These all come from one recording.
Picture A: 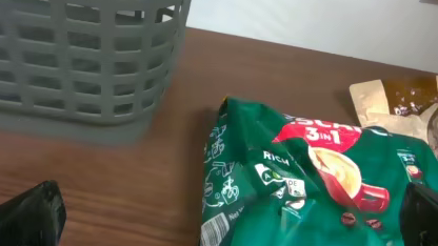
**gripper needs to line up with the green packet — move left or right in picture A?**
right

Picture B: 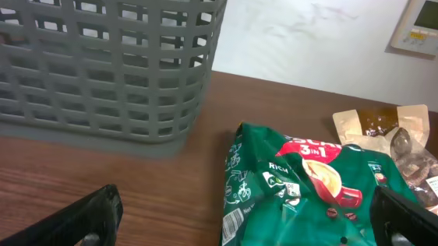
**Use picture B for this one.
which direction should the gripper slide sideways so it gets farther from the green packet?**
left

